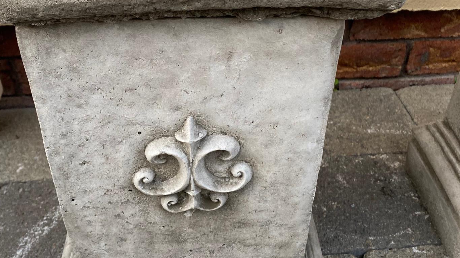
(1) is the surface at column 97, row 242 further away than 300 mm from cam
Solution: Yes.
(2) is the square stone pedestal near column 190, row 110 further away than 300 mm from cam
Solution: Yes.
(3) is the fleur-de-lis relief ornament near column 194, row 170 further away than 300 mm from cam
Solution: Yes.
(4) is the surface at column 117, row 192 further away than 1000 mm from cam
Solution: No.
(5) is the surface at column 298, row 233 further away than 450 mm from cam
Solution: Yes.
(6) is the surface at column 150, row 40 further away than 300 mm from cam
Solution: Yes.
